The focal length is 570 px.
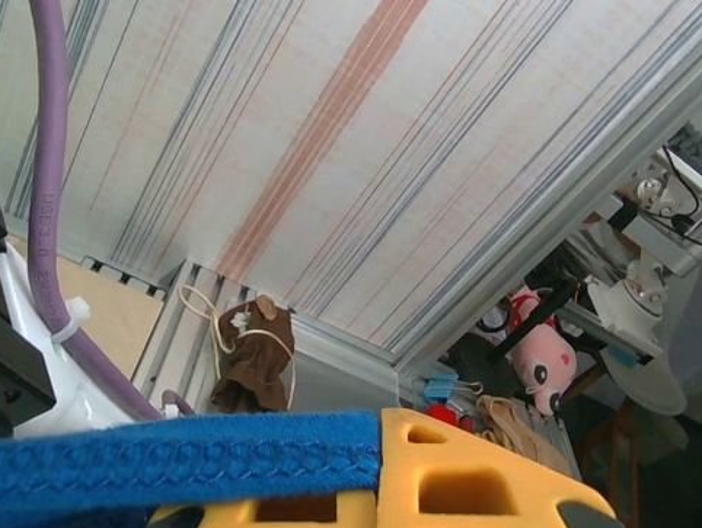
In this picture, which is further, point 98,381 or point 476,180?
point 476,180

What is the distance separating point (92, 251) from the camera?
63.5 cm

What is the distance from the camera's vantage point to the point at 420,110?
529 mm

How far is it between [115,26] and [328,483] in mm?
526

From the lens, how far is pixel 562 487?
0.067m

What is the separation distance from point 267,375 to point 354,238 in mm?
173

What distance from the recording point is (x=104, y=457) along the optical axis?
2.77 inches

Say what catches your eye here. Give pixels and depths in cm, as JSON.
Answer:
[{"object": "stitched hem", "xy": [130, 460], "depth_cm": 7.0}]

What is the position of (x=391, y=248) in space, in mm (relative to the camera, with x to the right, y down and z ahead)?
(45, -17, 629)

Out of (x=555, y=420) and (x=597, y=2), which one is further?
(x=555, y=420)

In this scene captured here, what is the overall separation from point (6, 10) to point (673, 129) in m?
0.614

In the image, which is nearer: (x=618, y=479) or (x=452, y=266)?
(x=452, y=266)

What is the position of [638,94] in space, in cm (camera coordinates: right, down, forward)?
(26.7, -15.7, 50.6)

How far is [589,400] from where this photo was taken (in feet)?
8.395

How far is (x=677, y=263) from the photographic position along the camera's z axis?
26.66 inches

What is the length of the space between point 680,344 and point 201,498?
304.4cm

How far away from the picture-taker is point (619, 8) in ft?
1.520

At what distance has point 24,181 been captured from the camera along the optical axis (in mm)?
589
